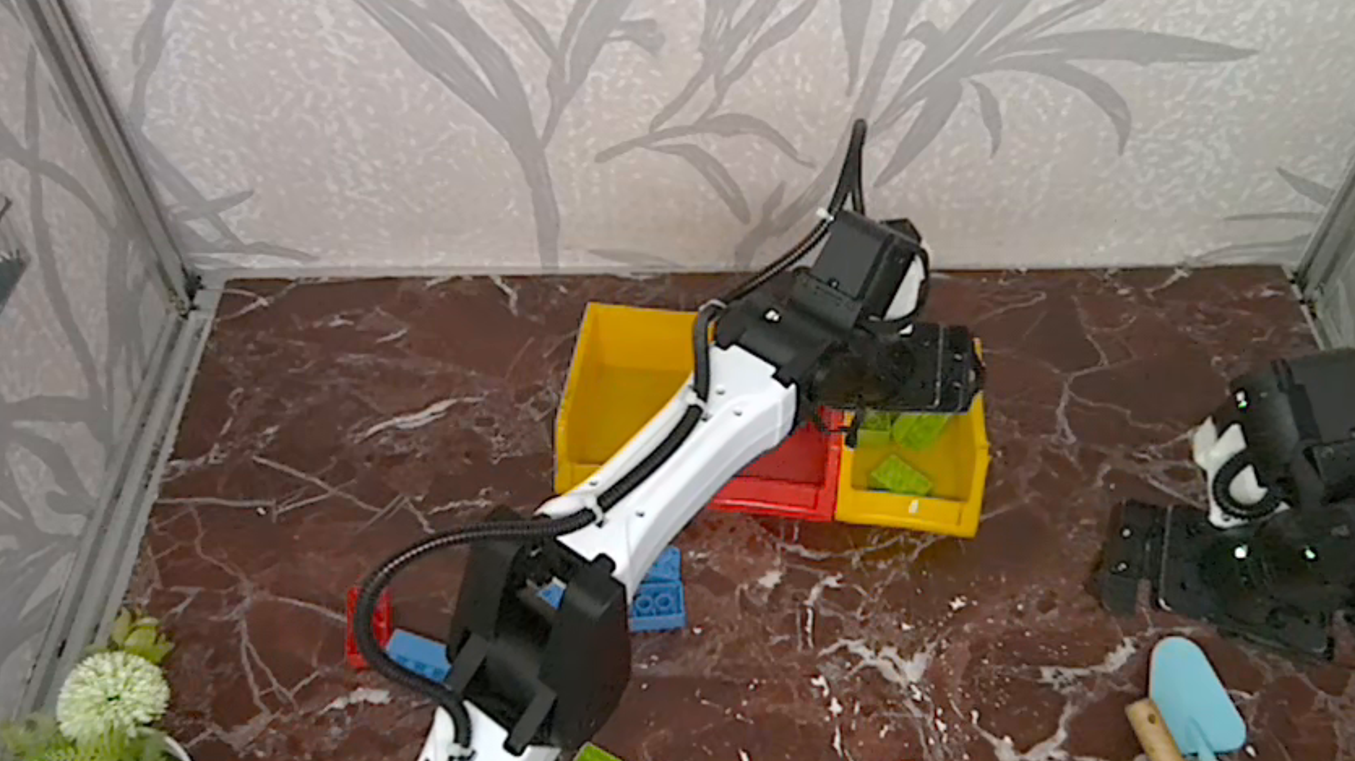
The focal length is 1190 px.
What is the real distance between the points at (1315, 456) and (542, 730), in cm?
42.3
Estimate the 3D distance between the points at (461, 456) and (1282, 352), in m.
0.800
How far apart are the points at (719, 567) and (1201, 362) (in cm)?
52.7
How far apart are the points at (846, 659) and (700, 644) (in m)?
0.118
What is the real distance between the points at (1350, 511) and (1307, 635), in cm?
18.3
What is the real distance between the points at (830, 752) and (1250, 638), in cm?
34.3
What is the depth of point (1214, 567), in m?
0.674
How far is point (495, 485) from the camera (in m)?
1.067
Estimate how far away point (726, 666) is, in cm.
95.9
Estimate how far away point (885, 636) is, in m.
0.977
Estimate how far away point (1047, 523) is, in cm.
104.6
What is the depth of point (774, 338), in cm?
76.4
